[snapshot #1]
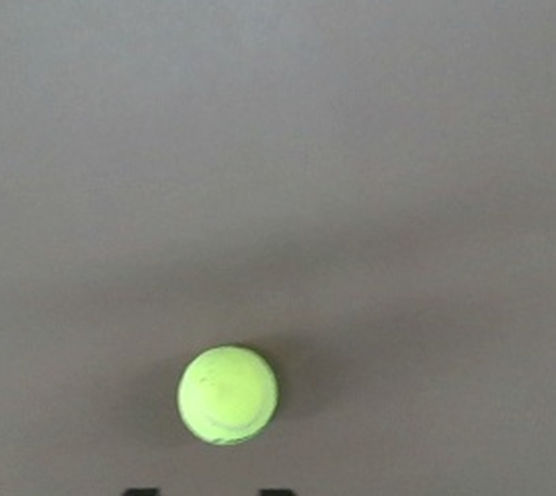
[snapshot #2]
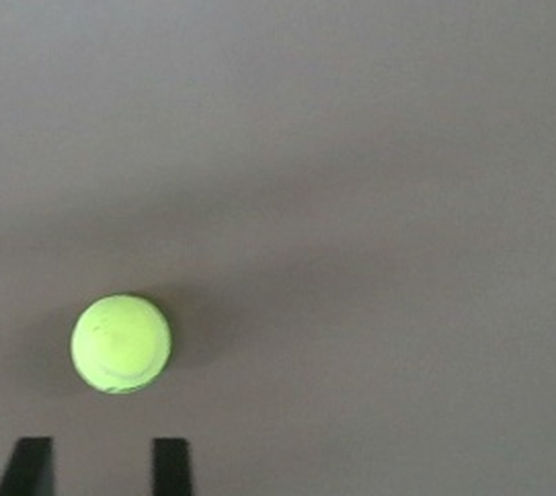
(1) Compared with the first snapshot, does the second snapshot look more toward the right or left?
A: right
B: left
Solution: A
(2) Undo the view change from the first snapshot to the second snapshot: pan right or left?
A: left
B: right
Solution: A
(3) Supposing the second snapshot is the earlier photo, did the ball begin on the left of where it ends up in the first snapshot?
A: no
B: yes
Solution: B
